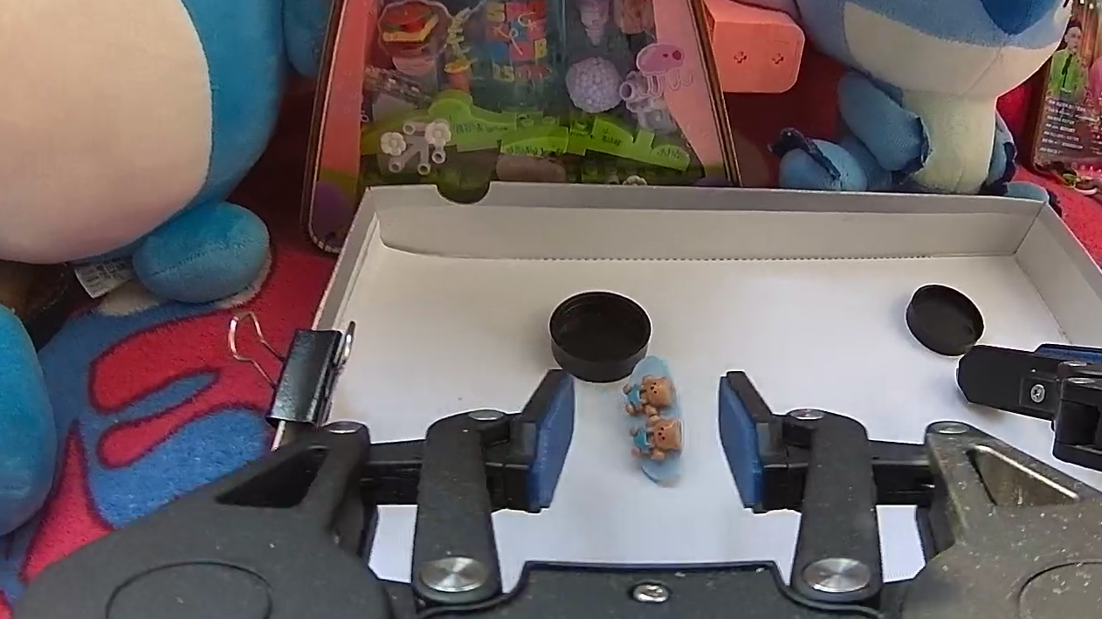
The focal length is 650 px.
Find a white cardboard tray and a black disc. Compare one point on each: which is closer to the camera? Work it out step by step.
White cardboard tray: pixel (777, 286), depth: about 25.5 cm
Black disc: pixel (598, 330), depth: about 21.6 cm
Depths: 21.6 < 25.5
Answer: black disc
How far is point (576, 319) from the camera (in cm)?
21.9
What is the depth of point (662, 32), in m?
0.218
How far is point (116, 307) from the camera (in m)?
0.200
